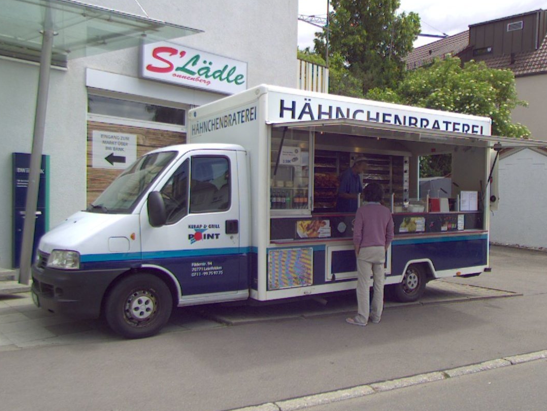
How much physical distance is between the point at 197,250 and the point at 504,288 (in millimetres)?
5614

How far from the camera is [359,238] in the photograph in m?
6.28

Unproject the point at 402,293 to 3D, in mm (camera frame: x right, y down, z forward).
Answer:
(1886, 1225, 7241)

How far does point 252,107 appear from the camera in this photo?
5901 mm

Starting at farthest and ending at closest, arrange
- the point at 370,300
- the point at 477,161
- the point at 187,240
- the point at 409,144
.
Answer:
the point at 409,144, the point at 477,161, the point at 370,300, the point at 187,240

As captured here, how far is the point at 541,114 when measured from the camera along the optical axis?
86.1 feet

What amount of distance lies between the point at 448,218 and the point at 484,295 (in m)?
1.32

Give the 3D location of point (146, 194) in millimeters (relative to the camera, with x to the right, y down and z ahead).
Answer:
(-1262, -105, 5204)

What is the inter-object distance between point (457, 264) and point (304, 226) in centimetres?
287

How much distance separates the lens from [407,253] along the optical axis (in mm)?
7187

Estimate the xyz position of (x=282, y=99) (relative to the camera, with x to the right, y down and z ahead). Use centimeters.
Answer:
(12, -119, 601)

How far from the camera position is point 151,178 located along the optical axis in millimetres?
5481

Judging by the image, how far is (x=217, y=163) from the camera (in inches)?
243

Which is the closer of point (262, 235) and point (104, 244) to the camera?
point (104, 244)

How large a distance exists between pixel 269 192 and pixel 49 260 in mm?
2637

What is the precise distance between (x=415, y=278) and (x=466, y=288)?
1394 mm

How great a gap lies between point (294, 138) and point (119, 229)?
2393mm

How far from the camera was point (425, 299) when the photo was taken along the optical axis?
723 cm

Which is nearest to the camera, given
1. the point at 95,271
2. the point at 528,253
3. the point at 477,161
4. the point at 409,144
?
the point at 95,271

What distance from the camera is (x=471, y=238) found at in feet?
25.9

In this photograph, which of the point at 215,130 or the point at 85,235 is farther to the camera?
the point at 215,130

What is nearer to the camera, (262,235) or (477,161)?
(262,235)

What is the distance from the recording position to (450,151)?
8585 mm
